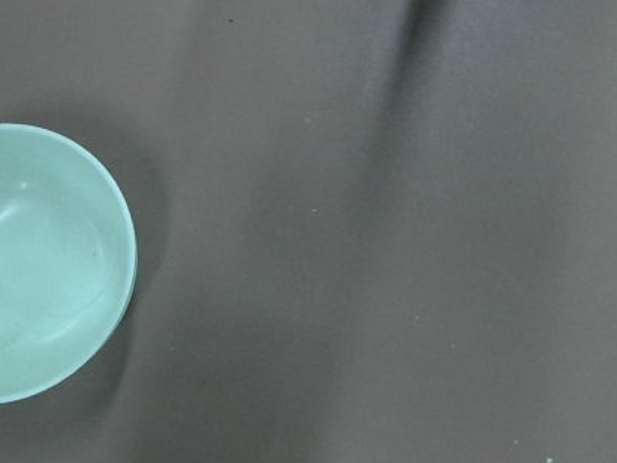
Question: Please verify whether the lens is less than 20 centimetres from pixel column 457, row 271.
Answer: Nope

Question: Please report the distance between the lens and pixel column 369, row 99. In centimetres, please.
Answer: 40.2 centimetres

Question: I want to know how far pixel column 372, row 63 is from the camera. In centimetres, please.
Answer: 40.6 centimetres

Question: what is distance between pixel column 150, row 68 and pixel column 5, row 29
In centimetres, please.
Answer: 9.1 centimetres

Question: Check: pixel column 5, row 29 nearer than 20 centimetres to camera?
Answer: Nope

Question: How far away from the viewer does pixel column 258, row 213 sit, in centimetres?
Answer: 39.2 centimetres

